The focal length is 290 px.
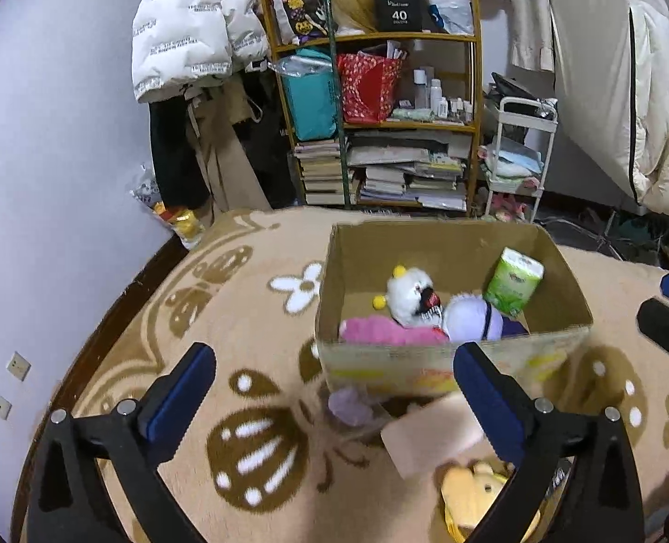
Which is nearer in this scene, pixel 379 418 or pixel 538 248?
pixel 379 418

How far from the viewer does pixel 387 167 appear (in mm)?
1028

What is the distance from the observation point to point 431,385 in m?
0.239

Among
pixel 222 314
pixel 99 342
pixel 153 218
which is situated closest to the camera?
pixel 222 314

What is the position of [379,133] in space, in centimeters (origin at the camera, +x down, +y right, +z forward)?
(-51.4, 16.8, 97.3)

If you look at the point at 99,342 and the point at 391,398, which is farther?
the point at 99,342

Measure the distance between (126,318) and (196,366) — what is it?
1.247 metres

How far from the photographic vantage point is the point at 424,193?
3.491 ft

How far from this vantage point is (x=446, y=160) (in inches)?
38.03

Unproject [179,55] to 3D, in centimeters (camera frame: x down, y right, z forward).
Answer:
(-56.4, -40.9, 50.5)

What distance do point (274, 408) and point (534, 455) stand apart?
270 mm

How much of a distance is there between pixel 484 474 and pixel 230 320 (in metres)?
0.342

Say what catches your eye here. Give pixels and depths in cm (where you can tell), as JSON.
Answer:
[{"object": "white fluffy toy", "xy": [409, 292], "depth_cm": 31.2}, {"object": "wall", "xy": [38, 169]}, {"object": "green tissue pack", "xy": [515, 280], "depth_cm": 27.5}, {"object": "yellow dog plush", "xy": [478, 498]}, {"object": "pink plush", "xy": [385, 331], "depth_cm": 27.8}, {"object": "white trolley", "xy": [520, 156], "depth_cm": 75.0}]

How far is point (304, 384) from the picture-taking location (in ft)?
0.949

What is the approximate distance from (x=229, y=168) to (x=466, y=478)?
1142 millimetres

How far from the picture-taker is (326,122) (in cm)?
89.3

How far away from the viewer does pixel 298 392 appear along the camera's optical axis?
0.284 meters

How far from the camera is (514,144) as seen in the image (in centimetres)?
79.2
